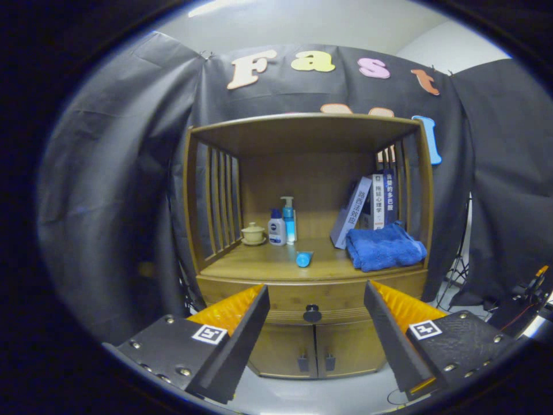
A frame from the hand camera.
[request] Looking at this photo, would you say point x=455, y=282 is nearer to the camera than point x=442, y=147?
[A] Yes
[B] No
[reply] [B] No
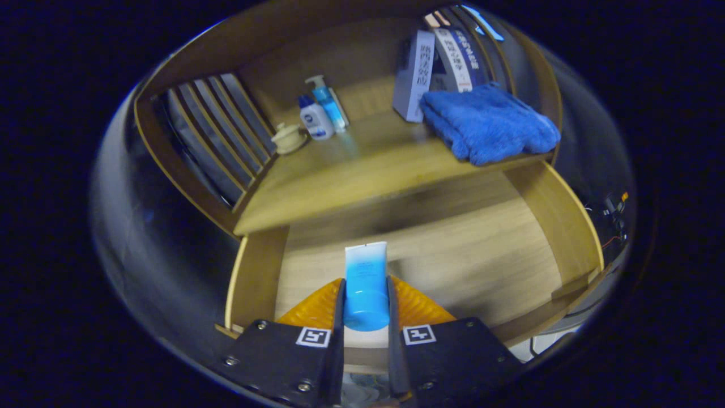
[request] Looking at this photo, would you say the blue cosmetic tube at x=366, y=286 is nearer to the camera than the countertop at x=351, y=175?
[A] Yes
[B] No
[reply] [A] Yes
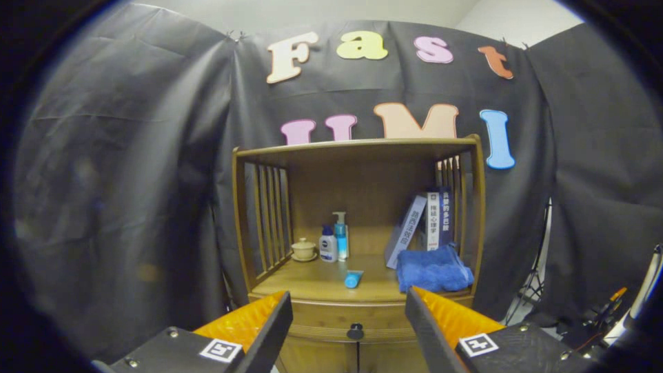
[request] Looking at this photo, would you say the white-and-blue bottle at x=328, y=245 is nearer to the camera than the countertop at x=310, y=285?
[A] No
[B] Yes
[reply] [A] No
